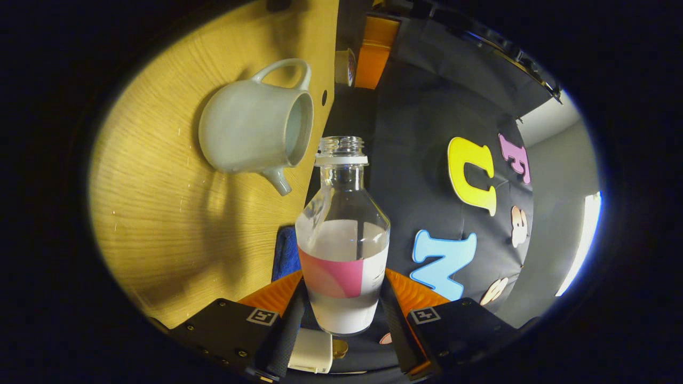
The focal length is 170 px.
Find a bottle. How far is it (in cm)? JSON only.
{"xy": [342, 223], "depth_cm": 8.2}
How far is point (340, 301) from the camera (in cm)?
8.5
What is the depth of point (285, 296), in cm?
8.4
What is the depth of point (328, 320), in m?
0.096
